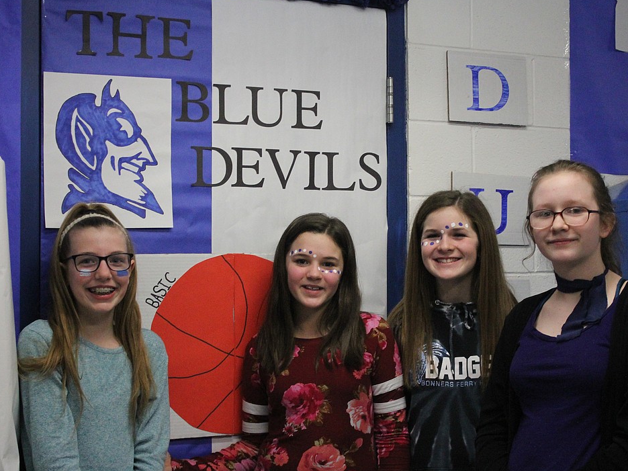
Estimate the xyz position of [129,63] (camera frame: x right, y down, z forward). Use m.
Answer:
(-0.49, -0.45, 1.73)

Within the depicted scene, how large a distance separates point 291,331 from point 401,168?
0.60m

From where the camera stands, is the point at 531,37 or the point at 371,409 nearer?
the point at 371,409

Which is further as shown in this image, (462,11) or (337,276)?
(462,11)

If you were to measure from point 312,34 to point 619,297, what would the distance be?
114 centimetres

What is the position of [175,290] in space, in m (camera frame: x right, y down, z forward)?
(-0.37, 0.15, 1.74)

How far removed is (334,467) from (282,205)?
706mm

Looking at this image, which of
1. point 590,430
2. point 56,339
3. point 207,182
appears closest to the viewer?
point 590,430

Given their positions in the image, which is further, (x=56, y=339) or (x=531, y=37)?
(x=531, y=37)

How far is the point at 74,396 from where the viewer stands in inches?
56.8

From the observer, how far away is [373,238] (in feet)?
6.16

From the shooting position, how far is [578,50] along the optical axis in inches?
81.5

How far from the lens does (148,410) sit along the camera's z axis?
1.53 m

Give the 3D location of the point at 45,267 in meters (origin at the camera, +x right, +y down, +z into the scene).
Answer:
(-0.68, 0.08, 1.67)

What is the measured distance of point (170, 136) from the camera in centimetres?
175

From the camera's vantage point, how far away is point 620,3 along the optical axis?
2.11 metres

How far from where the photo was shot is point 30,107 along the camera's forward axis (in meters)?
1.67

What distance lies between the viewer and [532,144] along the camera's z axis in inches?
79.4

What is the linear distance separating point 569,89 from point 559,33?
0.60ft

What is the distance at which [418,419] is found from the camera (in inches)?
64.1

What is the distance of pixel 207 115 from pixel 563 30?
3.87ft

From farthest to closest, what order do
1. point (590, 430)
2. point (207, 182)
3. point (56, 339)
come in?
1. point (207, 182)
2. point (56, 339)
3. point (590, 430)

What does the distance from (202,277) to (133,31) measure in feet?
2.21
